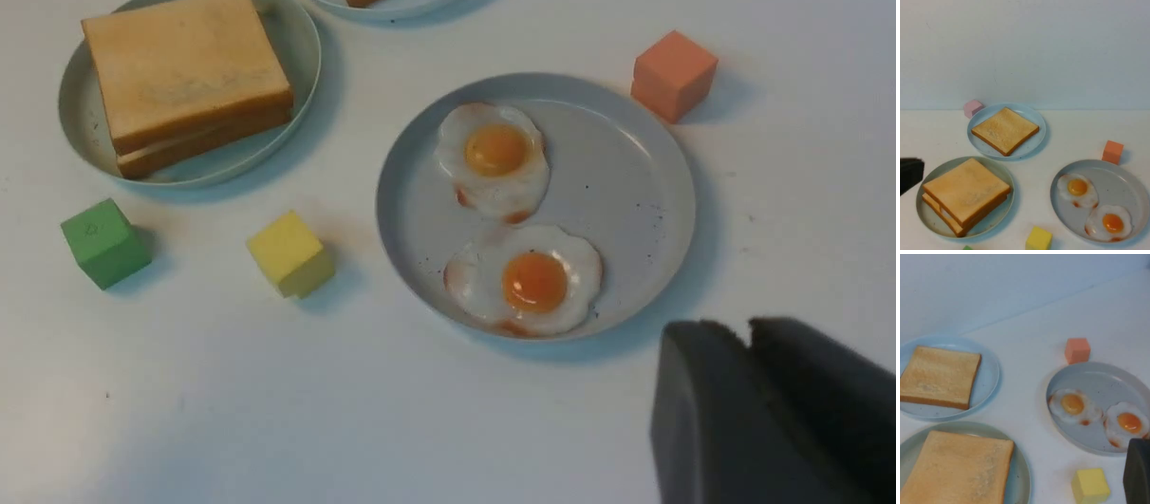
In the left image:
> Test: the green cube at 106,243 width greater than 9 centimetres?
No
